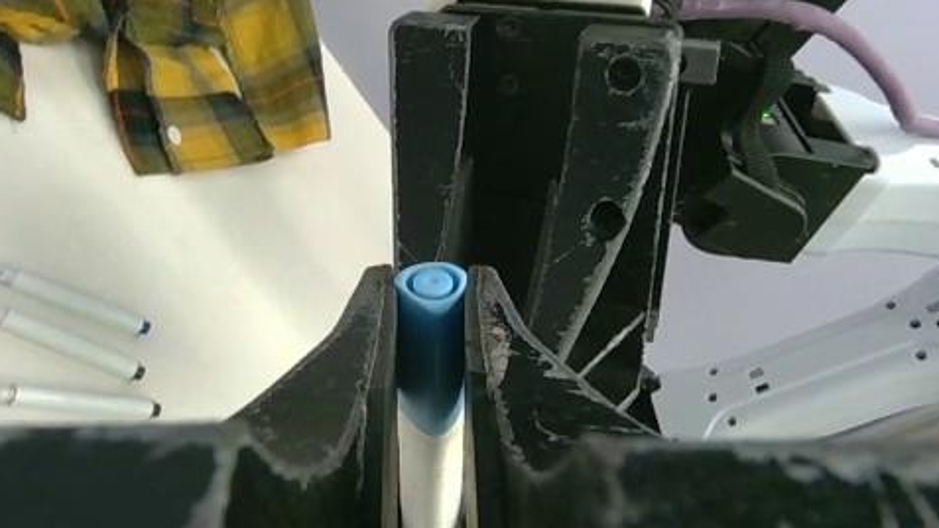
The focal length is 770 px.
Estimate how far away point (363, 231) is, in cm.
62.1
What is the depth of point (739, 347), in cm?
79.7
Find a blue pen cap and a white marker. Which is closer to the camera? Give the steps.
Blue pen cap: pixel (430, 286), depth ≈ 13.0 cm
White marker: pixel (24, 282), depth ≈ 35.7 cm
Depths: 13.0 < 35.7
Closer: blue pen cap
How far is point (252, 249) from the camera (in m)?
0.504
